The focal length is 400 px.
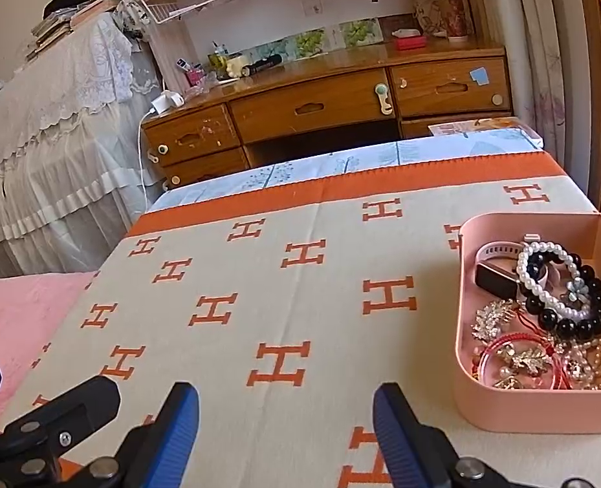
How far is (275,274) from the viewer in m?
0.407

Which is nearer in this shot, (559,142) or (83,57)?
(559,142)

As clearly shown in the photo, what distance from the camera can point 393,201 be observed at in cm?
46.5

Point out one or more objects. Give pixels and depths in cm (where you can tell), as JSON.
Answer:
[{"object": "black bead bracelet", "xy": [583, 328]}, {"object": "pink tray", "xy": [537, 415], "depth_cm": 17.9}, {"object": "white pearl bracelet", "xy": [537, 269]}]

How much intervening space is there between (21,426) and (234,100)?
119.8cm

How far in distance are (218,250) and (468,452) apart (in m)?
0.372

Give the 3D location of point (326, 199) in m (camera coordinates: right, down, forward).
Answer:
(0.034, -0.059, 0.516)

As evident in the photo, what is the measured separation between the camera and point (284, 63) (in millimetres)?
1521

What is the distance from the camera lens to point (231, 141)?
4.096ft

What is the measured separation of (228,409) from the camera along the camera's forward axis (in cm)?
27.7

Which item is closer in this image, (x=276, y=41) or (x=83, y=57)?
(x=83, y=57)

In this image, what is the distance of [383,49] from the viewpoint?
3.916 ft

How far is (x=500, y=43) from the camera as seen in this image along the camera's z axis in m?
0.899

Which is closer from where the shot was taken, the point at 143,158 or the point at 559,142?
the point at 559,142

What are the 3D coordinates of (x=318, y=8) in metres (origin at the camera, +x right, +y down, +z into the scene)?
(0.081, -0.964, 1.407)

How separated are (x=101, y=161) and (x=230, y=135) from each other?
0.490 meters

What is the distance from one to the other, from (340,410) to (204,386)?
4.65 inches

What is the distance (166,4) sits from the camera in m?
1.326
